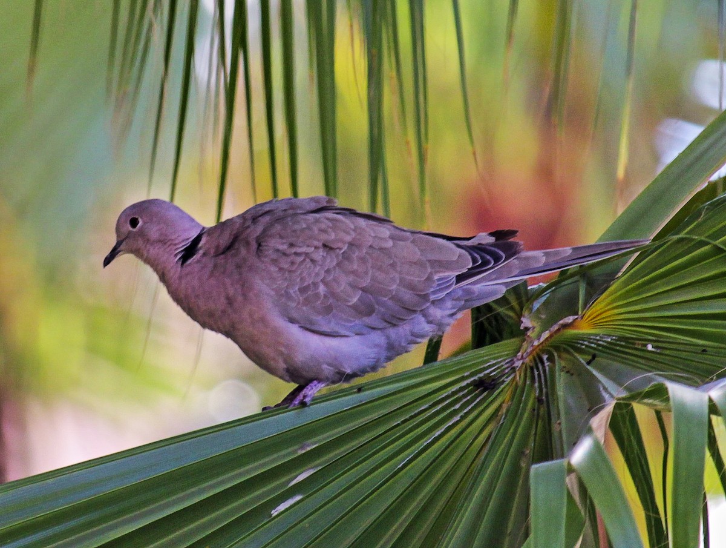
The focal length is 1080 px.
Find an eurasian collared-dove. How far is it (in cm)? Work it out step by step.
Position in the image: (328, 280)
Edge pixels: (103, 261), (640, 243)
Span in pixels = sqrt((640 - 103)**2 + (261 - 243)**2) = 537 px
True span ~ 31.0 cm
Depth = focal length * true span / span in pixels = 1080 * 31.0 / 537 = 62.3 cm
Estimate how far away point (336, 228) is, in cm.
62.2
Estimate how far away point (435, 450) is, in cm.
46.9
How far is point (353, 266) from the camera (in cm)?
61.7
